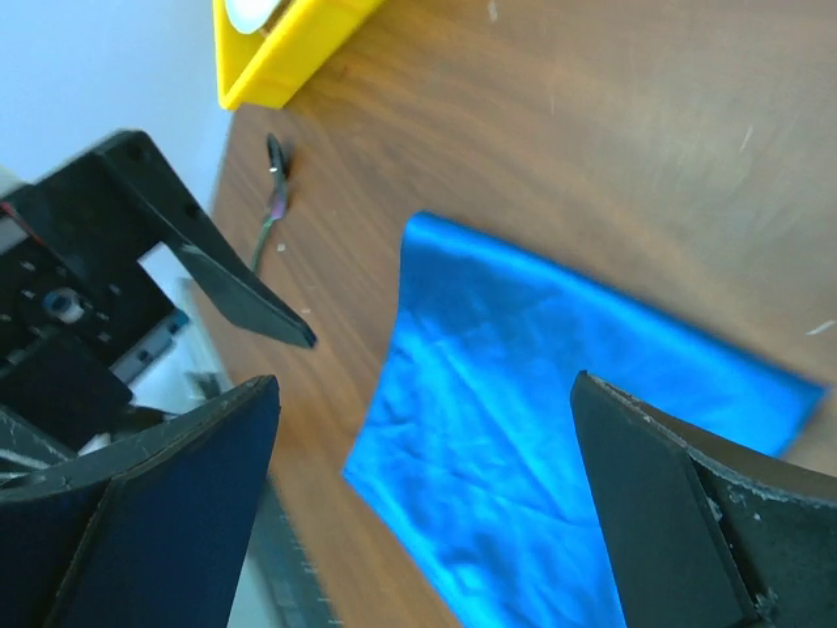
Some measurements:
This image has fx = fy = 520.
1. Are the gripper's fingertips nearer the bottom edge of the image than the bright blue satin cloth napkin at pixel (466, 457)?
no
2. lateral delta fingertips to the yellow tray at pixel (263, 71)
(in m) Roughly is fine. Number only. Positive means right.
-0.15
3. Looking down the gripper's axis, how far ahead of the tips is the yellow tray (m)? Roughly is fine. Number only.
0.39
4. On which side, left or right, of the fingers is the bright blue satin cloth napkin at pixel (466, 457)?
right
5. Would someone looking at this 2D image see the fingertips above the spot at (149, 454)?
yes
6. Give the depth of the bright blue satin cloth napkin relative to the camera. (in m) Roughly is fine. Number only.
0.34
